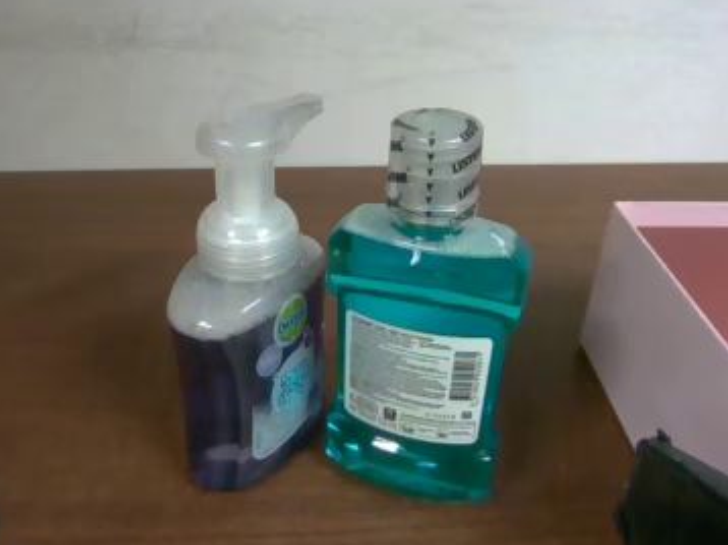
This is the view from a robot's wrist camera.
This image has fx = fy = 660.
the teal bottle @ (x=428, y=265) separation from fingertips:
0.149 m.
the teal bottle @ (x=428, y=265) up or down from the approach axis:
Down.
